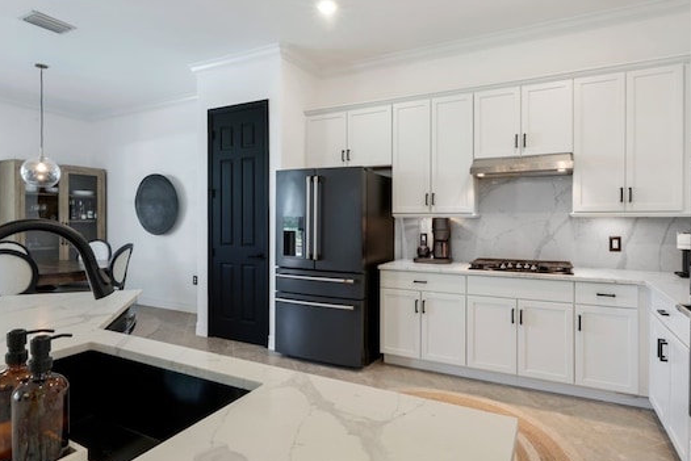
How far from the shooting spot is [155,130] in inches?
240

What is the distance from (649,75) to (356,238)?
2479mm

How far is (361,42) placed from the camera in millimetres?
3956

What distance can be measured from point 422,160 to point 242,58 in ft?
7.00

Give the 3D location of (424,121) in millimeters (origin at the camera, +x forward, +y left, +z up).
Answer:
(3764, -719, 986)

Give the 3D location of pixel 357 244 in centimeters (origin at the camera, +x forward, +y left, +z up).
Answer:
(357, -11, -12)

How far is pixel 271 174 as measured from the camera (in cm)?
417

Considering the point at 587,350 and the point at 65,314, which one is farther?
the point at 587,350

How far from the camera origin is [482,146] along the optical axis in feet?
11.5

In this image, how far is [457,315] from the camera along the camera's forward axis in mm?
3383

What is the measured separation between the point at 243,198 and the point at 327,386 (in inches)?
142

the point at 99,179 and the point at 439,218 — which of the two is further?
the point at 99,179

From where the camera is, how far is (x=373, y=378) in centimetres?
345

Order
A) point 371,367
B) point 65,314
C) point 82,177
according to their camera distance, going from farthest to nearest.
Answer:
point 82,177 → point 371,367 → point 65,314

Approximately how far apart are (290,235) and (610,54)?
3110 mm

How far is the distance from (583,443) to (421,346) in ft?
4.47

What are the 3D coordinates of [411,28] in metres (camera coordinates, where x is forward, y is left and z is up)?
(3.67, -0.59, 1.79)

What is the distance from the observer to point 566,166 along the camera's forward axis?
10.2ft

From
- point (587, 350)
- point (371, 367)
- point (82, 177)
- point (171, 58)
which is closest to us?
point (587, 350)

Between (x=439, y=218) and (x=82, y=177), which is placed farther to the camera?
(x=82, y=177)

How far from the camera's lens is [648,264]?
10.7ft

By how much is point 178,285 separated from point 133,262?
0.99m

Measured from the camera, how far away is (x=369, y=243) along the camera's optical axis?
368 cm
